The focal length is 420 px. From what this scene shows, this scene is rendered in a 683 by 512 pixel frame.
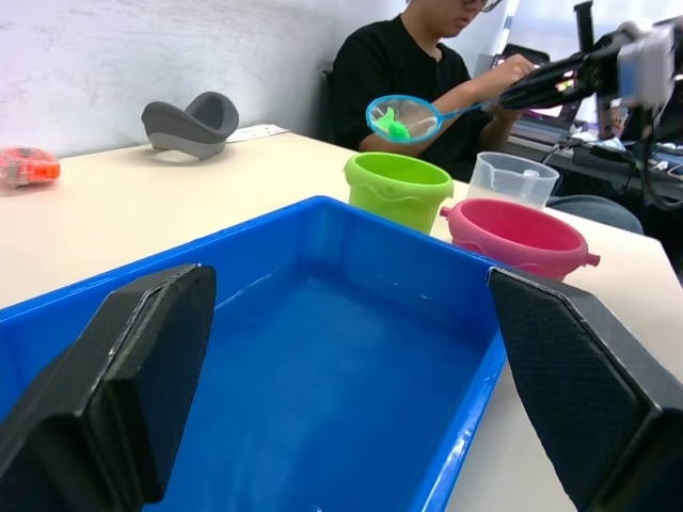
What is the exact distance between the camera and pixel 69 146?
0.629 metres

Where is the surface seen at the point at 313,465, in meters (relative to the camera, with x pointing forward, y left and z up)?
(0.218, 0.012, -0.110)

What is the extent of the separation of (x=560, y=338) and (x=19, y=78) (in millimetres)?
698

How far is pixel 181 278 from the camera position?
77 millimetres

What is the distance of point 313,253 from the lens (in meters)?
0.391

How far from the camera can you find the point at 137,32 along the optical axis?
2.117 feet

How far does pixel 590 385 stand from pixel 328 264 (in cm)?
32.9

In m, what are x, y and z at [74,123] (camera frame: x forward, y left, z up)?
(0.624, 0.395, 0.198)

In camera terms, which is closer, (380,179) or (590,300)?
(590,300)

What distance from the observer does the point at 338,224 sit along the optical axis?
0.373 meters

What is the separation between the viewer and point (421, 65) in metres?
1.020

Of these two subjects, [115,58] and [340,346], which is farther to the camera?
[115,58]

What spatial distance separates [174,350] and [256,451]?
176 millimetres

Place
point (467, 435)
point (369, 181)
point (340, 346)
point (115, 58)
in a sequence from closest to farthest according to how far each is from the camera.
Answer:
point (467, 435) < point (340, 346) < point (369, 181) < point (115, 58)

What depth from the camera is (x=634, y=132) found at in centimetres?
33.2

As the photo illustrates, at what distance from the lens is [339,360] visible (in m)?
0.293

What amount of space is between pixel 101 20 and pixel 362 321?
1.941ft

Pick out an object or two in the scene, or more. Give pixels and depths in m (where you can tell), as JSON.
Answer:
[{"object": "clear cup", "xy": [515, 178]}, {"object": "person", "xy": [415, 74], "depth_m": 1.022}]
